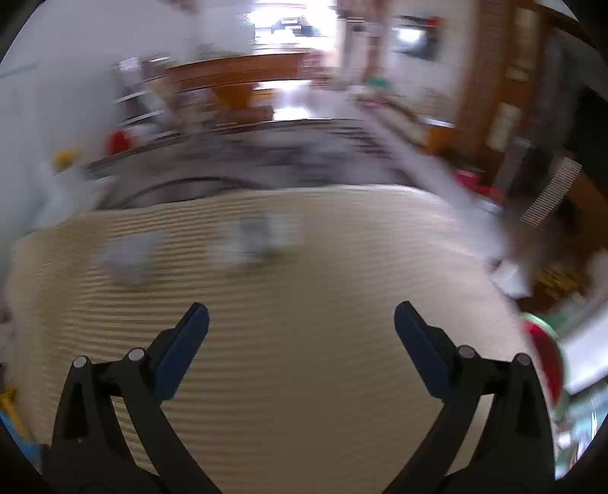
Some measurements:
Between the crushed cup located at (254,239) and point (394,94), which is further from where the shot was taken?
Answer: point (394,94)
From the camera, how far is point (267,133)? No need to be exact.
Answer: 50 cm
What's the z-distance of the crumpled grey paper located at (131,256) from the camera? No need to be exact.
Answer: 19 cm
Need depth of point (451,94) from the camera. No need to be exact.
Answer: 182 cm
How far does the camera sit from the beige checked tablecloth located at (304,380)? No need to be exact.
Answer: 17 cm
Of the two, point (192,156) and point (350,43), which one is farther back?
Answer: point (350,43)
